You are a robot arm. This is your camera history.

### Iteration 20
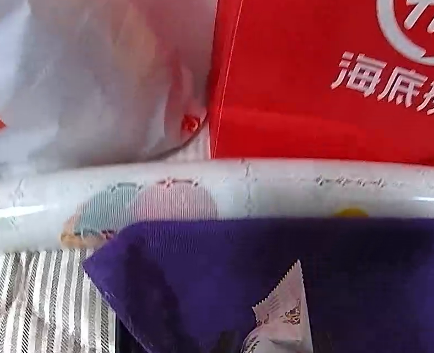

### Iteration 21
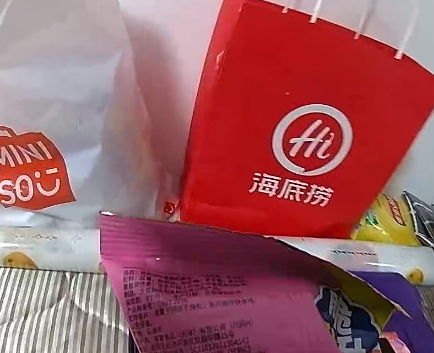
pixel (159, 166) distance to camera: 389 mm
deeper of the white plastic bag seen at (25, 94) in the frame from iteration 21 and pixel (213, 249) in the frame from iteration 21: the white plastic bag seen at (25, 94) in the frame from iteration 21
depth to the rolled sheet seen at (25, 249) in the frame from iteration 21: 291 mm

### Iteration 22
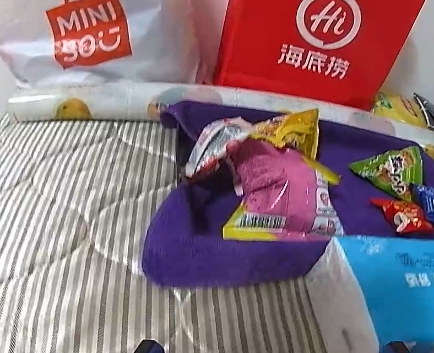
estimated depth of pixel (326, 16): 381 mm
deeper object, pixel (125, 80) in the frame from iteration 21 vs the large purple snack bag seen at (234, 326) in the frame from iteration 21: pixel (125, 80) in the frame from iteration 21

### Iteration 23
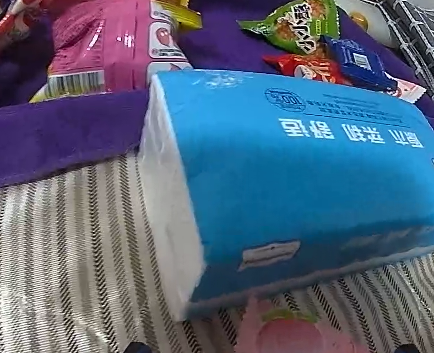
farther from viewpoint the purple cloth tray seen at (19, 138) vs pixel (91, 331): the purple cloth tray seen at (19, 138)
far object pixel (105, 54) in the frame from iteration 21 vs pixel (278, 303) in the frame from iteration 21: pixel (105, 54) in the frame from iteration 21
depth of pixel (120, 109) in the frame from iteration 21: 284 mm
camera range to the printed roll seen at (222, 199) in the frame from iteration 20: 169 mm
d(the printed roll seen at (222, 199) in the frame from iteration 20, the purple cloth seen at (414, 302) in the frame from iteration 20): 136 mm
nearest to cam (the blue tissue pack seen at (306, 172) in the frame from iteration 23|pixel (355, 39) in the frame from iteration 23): the blue tissue pack seen at (306, 172) in the frame from iteration 23
